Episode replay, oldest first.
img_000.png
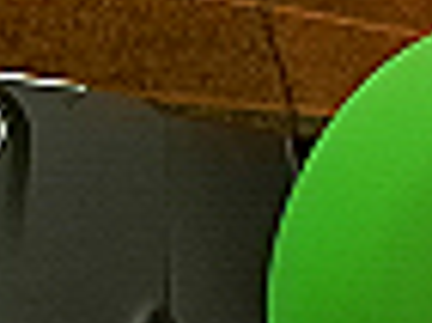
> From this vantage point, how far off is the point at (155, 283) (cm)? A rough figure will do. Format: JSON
{"answer_cm": 46}
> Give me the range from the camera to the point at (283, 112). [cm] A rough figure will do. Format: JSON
{"answer_cm": 93}
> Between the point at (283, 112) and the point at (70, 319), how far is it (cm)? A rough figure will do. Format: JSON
{"answer_cm": 59}
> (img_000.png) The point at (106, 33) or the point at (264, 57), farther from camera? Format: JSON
{"answer": "point at (264, 57)"}
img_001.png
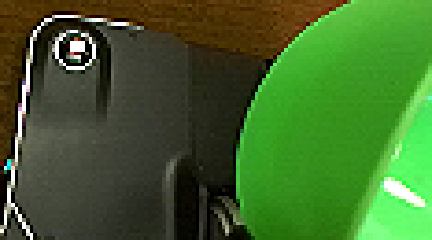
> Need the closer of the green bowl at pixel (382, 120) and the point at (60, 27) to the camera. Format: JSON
{"answer": "green bowl at pixel (382, 120)"}
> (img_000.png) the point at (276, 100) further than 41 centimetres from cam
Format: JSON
{"answer": true}
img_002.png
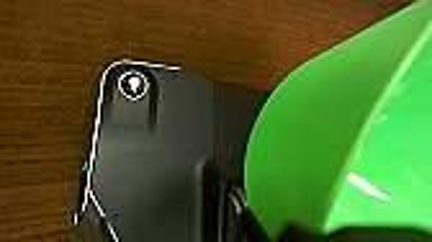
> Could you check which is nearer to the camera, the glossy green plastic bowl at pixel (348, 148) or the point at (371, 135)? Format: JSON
{"answer": "glossy green plastic bowl at pixel (348, 148)"}
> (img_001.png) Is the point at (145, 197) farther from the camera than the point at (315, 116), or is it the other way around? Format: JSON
{"answer": "point at (145, 197)"}
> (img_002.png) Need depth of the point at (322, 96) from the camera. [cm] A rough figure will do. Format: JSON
{"answer_cm": 11}
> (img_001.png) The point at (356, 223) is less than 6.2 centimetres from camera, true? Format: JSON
{"answer": false}
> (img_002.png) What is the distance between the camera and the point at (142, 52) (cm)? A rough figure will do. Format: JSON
{"answer_cm": 57}
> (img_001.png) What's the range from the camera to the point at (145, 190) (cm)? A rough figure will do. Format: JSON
{"answer_cm": 45}
